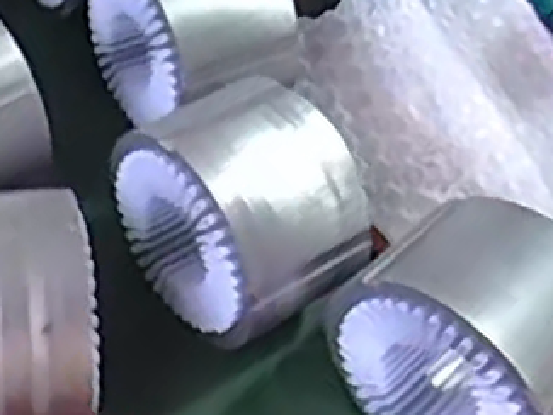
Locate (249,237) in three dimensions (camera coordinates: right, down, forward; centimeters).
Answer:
(-1.9, 1.8, 70.3)

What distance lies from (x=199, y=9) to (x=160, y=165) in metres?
0.215

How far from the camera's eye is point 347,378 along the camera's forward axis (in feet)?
2.525

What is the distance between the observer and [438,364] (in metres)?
0.703

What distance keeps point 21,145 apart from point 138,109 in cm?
15.8

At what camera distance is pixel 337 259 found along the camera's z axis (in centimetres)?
74.6

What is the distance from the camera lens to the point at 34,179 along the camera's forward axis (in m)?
0.750

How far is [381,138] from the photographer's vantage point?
86.7cm

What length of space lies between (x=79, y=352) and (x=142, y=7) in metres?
0.300

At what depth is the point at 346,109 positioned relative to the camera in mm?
891

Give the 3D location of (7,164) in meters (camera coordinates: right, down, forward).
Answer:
(-0.182, -0.029, 0.733)

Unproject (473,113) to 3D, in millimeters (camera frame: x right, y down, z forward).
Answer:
(144, -73, 863)

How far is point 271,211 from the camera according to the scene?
2.341 ft

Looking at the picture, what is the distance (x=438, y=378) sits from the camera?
710 mm

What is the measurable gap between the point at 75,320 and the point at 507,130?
0.405 metres

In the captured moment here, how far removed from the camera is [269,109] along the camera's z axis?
72.6 centimetres
